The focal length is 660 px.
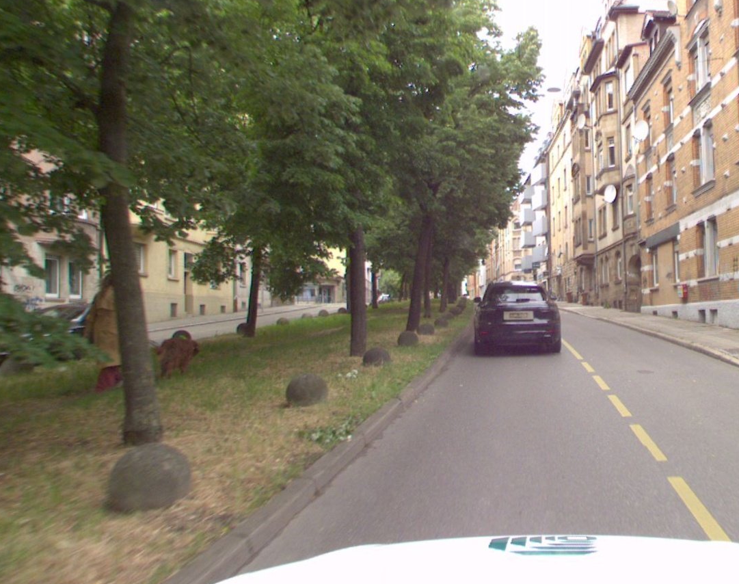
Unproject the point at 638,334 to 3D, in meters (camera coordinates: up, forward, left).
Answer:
(-1.32, 19.39, -8.44)

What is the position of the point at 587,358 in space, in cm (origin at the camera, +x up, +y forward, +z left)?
(-138, 1319, -458)

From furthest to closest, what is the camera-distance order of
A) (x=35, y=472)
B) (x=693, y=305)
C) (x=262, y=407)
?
(x=693, y=305) > (x=262, y=407) > (x=35, y=472)

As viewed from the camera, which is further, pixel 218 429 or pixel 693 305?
pixel 693 305

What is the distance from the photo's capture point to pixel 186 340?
20.1 m

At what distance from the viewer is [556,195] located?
6332 cm

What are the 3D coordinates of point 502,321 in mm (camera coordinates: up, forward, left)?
(-617, 13964, -2908)

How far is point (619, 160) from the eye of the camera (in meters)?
34.6

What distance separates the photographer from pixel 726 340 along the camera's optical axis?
1489cm

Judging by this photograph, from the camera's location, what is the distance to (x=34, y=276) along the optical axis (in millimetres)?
6096

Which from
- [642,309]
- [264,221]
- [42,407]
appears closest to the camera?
[42,407]

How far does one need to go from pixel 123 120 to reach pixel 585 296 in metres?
42.3

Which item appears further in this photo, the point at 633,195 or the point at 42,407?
the point at 633,195

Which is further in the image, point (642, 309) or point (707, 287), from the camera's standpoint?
point (642, 309)

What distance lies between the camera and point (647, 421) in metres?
6.98

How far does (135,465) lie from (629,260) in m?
31.8

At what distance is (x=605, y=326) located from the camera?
919 inches

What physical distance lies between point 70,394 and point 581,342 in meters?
11.3

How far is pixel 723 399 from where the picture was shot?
8150 millimetres

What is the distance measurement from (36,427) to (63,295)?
2504cm

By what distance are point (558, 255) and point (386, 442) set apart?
59.5 meters

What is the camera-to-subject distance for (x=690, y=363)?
39.4 ft

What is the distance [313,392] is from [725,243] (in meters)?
16.1
